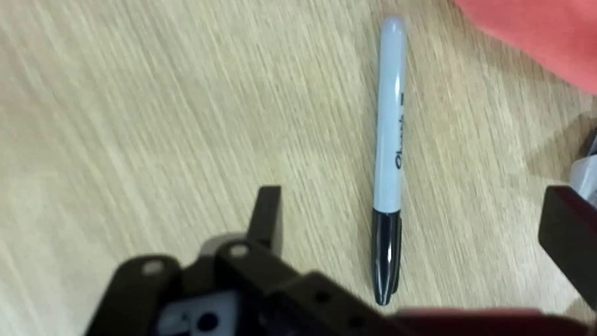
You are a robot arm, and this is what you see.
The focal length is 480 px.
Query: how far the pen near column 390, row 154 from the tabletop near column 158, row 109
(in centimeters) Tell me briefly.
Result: approx 10.0 cm
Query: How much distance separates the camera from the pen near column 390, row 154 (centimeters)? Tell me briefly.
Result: 19.9 cm, roughly.
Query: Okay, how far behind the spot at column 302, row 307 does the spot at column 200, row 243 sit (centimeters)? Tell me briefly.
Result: 13.8 cm more distance.
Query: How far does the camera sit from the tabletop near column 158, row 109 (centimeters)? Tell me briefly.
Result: Close to 20.8 cm.
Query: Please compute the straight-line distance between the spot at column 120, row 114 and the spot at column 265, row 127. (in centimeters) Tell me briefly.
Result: Around 6.3 cm, point to point.
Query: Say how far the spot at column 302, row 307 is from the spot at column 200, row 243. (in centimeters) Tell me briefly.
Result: Roughly 14.6 cm.
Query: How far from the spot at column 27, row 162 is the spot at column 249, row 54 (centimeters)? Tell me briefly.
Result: About 11.3 cm.
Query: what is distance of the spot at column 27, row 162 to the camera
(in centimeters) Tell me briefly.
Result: 22.1 cm.
